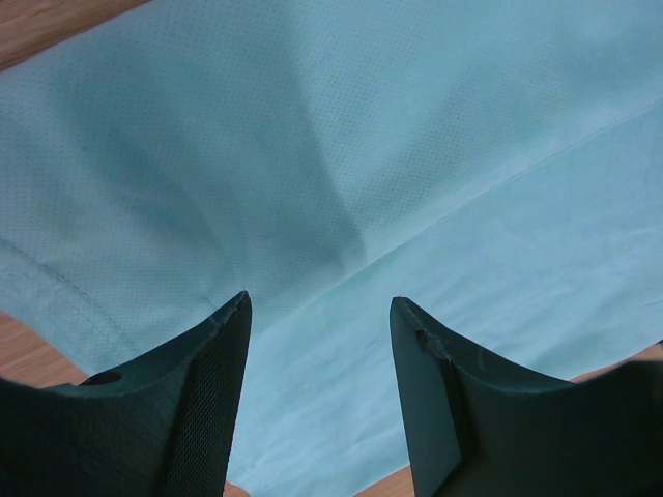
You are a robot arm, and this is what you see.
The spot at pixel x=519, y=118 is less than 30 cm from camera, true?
yes

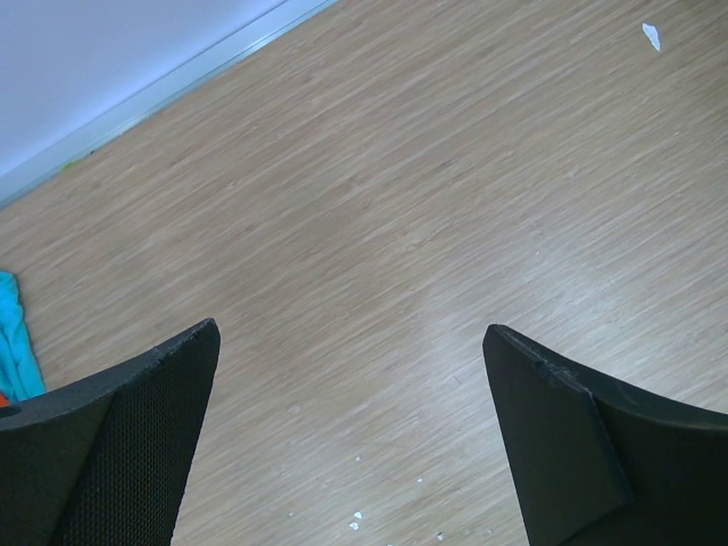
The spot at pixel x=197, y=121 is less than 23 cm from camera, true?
no

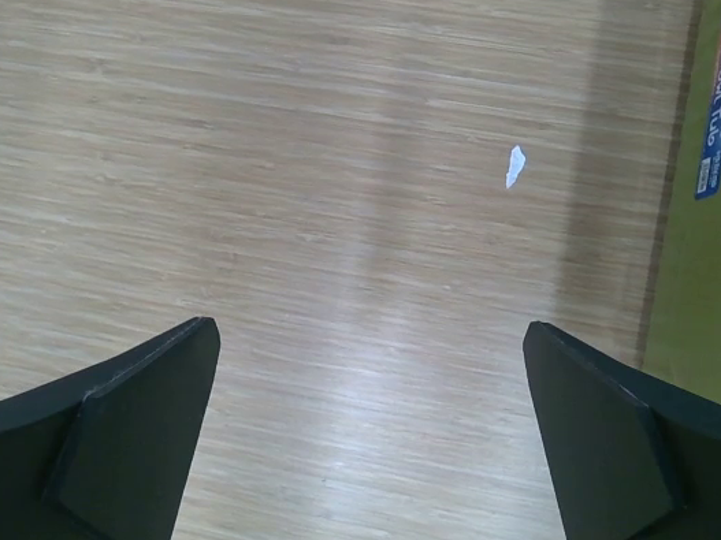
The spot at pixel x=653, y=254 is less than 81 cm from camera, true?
yes

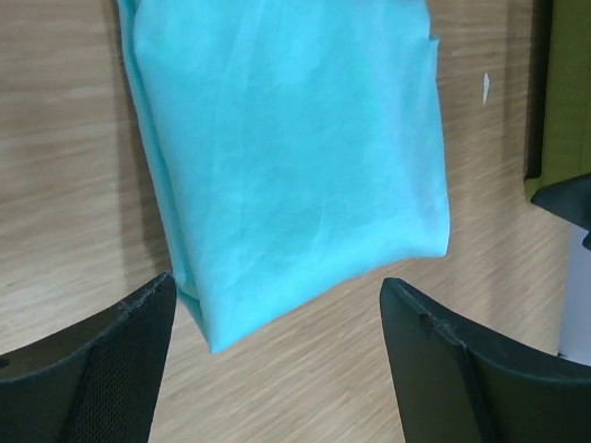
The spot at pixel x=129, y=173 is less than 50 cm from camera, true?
yes

